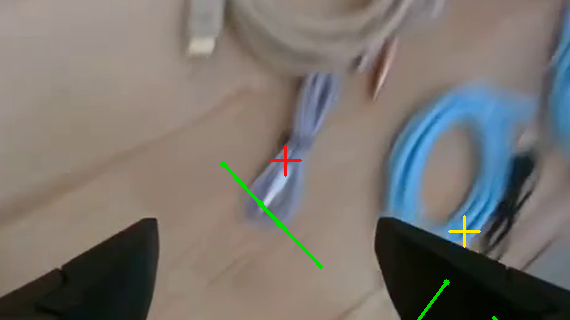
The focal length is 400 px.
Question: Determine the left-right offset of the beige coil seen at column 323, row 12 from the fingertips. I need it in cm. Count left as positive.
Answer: -4.9

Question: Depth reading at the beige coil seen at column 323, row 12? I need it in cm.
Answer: 24.8

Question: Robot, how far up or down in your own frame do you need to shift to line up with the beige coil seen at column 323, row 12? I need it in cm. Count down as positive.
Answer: -6.0

